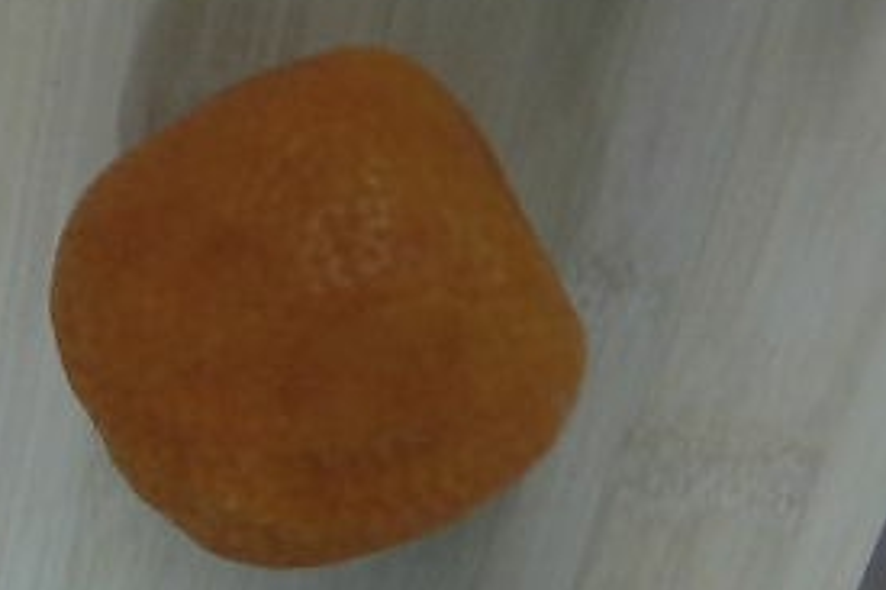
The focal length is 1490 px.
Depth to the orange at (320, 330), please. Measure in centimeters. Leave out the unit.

19.1

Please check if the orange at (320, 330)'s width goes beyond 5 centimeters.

yes

